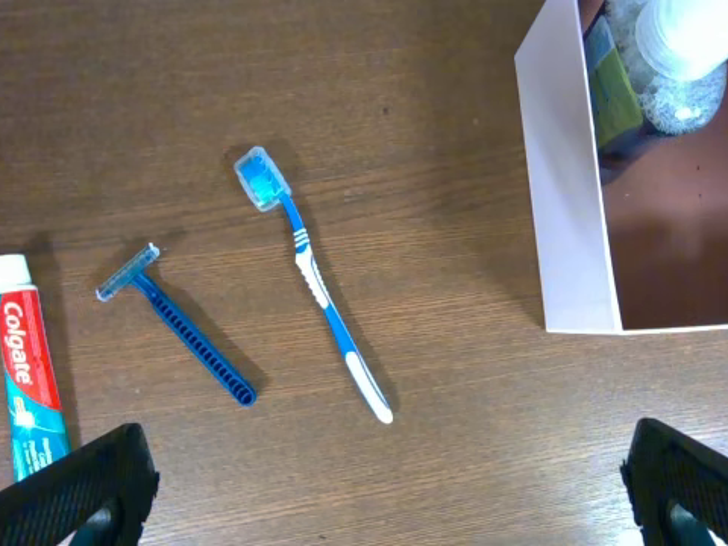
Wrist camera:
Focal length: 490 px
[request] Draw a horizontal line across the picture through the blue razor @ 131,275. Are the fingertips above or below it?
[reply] Below.
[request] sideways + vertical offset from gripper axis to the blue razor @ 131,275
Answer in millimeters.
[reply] Left: 160mm; down: 60mm.
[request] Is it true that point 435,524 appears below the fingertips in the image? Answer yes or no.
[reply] Yes.
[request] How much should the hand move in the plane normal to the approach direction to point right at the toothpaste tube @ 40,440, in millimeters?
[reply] Left: 204mm; down: 138mm.
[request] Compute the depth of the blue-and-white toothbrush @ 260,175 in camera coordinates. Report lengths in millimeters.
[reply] Roughly 307mm.
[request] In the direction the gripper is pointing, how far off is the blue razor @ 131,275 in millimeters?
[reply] Roughly 196mm.
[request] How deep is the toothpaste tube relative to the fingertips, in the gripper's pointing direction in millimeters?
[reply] Roughly 139mm.
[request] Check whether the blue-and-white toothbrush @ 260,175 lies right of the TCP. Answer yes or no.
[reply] No.
